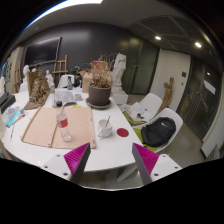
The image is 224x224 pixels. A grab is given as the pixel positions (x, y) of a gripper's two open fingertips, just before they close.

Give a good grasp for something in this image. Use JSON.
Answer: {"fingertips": [[52, 109], [65, 109]]}

